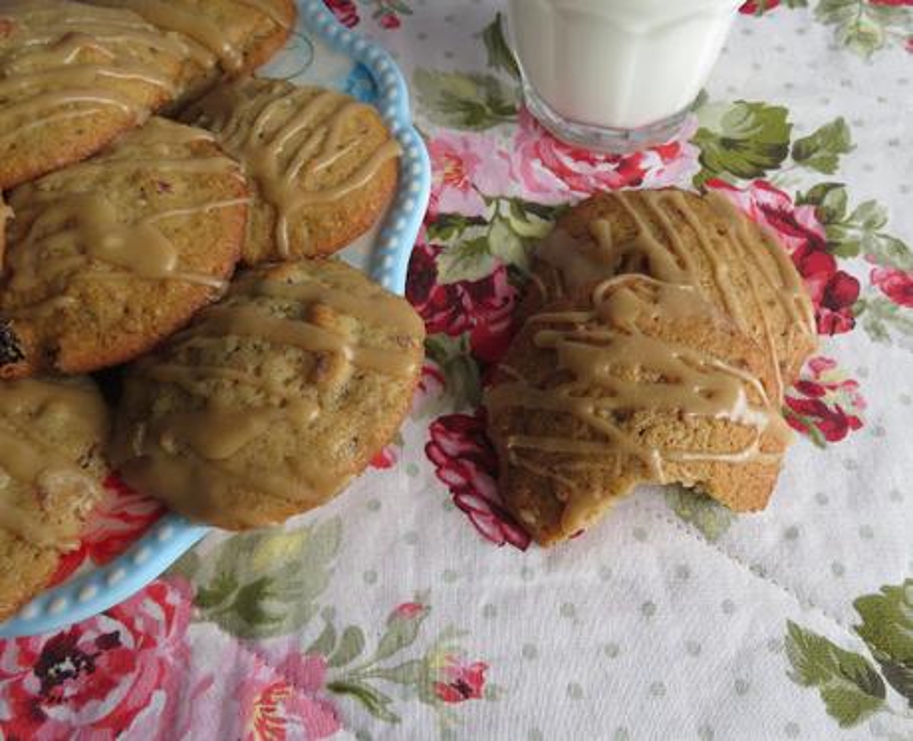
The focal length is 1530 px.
Q1. What is the true length of the cookie at (x=270, y=396), not its size in pixels? Round it. Don't use digits.
A1. Eight centimetres

Q2. Can you tell how far the cookie with drizzle at (x=302, y=163) is from the camera? Round it. Don't use digits.
A2. Forty centimetres

